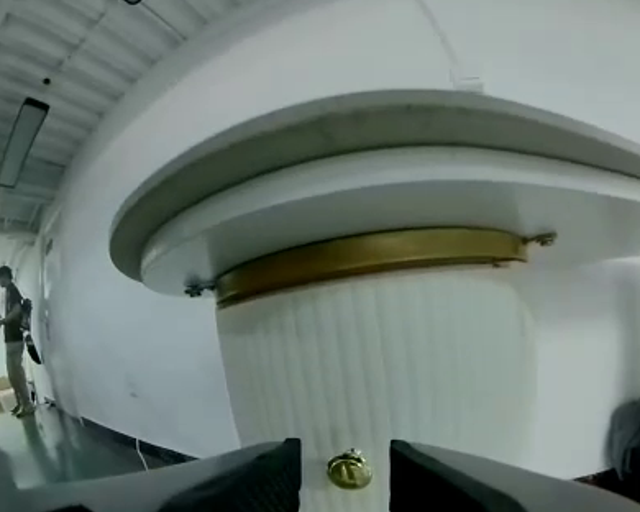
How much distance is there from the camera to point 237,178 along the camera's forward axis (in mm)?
104

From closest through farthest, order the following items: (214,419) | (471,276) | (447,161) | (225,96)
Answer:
(447,161) → (471,276) → (214,419) → (225,96)

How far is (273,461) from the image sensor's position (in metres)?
0.071

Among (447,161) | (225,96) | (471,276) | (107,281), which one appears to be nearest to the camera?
(447,161)

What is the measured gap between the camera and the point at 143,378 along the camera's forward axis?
99.5 cm

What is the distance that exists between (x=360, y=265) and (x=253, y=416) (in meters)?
0.137

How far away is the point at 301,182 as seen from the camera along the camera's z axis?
0.327 feet

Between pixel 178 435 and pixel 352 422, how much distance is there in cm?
124.1

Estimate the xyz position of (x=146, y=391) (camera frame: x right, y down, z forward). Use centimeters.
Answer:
(-88.4, 62.3, 97.9)

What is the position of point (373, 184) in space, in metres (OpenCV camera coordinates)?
(0.020, -0.027, 0.094)

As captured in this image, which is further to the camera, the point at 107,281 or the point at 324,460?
the point at 107,281

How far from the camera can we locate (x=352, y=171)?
0.095 meters

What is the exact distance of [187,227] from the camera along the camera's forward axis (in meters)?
0.117

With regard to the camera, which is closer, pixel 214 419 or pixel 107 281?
pixel 214 419

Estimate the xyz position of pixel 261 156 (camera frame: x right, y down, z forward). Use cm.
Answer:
(-2.2, -3.8, 9.4)

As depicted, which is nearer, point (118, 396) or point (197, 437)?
point (197, 437)

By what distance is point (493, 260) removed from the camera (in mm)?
147

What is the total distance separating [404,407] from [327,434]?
0.175 ft

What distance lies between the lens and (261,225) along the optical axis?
118 millimetres

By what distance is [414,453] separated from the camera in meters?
0.075

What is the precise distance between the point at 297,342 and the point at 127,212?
12.1cm

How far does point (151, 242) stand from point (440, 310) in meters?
0.185

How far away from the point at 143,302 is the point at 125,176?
77.9 cm
